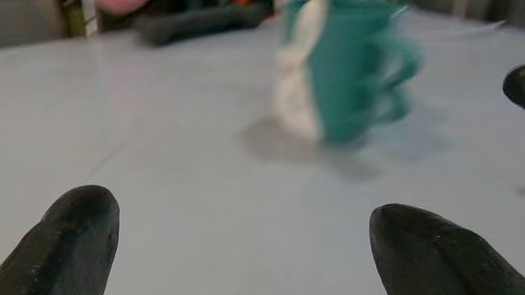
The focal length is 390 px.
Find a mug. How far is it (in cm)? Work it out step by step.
Pixel: (345, 59)
Endpoints: (280, 63), (417, 71)
Size in pixels = √((417 - 280)² + (71 - 63)²) = 137 px
True size ≈ 9.1 cm
Distance from the camera = focal length × true size / size in pixels = 390 × 9.1 / 137 = 25.9 cm
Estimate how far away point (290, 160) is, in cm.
28.0
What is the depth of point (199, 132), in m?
0.32
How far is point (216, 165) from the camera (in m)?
0.28
